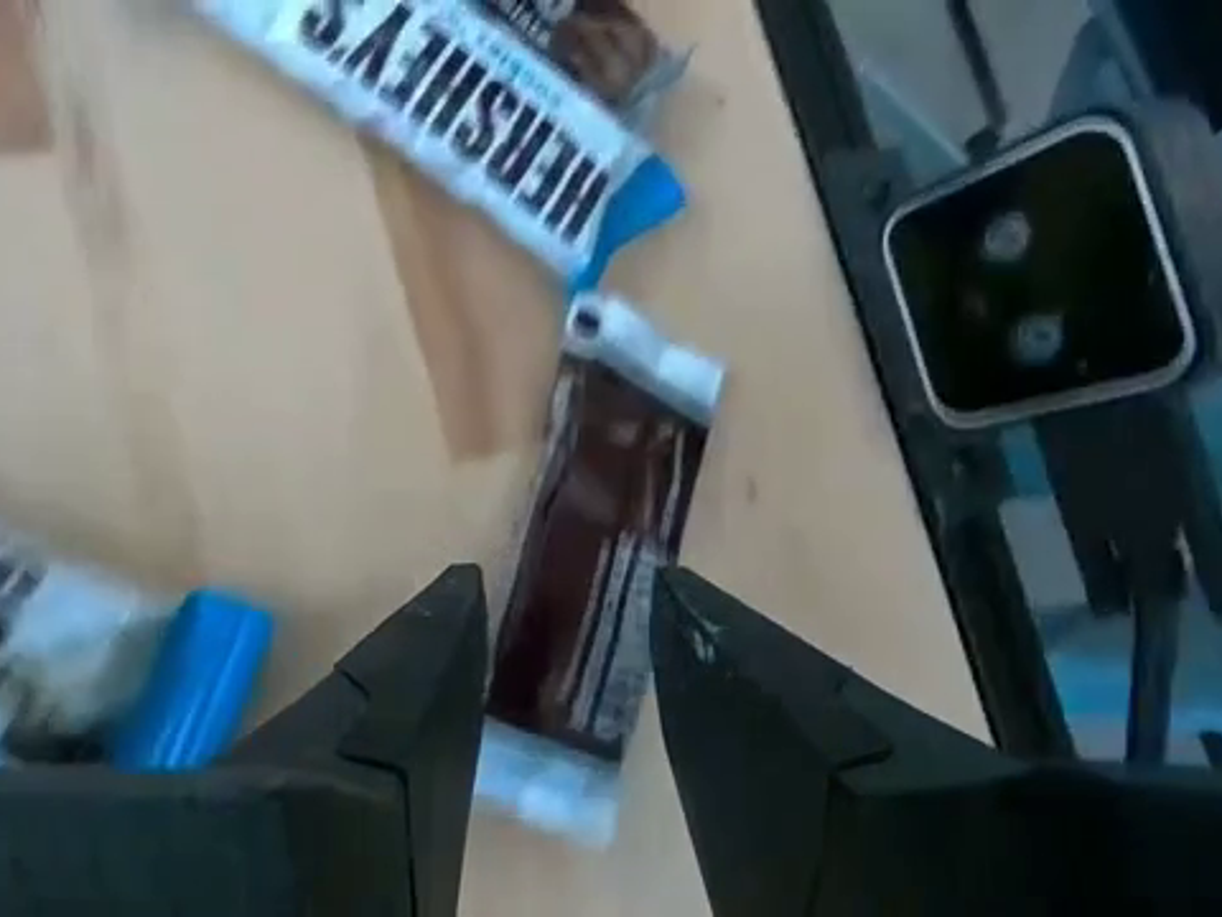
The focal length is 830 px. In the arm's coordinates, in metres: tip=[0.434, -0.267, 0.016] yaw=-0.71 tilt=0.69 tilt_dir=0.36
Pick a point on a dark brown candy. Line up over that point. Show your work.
Dark brown candy: pixel (599, 538)
Spot straight below the gripper: (538, 614)
Error right in the image ≈ 0.010 m
Error up in the image ≈ 0.013 m
Image right, in the arm's axes = (cos(yaw), sin(yaw)) = (cos(-0.71), sin(-0.71)) = (0.758, -0.652)
Image up, in the arm's axes = (-sin(yaw), cos(yaw)) = (0.652, 0.758)
Move = error right × image right + error up × image up = 0.010 × (0.758, -0.652) + 0.013 × (0.652, 0.758) = (0.016, 0.003) m
Target = tip + move = (0.434, -0.267) + (0.016, 0.003) = (0.450, -0.264) m
Length of the move = √(0.016² + 0.003²) = 0.016 m
Lined up before the move (within 0.02 m)? 0.016 < 0.02, so yes
